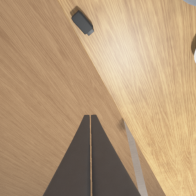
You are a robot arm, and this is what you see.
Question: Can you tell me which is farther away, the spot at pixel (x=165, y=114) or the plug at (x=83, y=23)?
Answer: The spot at pixel (x=165, y=114).

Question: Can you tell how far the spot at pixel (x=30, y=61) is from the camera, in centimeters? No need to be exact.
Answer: 122 cm.

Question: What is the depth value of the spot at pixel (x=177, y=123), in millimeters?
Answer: 515 mm.

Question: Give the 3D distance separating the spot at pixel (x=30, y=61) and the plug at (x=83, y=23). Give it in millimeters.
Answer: 1042 mm.

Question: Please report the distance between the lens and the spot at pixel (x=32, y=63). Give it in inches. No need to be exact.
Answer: 48 in.

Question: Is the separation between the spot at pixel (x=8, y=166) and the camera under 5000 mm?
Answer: Yes.

